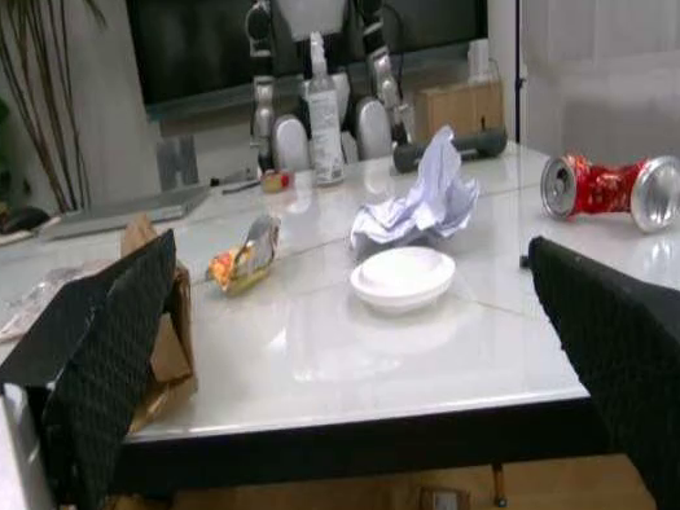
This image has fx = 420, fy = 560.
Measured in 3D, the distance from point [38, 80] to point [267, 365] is 2.78 m.
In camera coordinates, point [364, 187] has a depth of 0.78 m.
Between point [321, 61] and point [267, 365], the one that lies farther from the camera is point [321, 61].
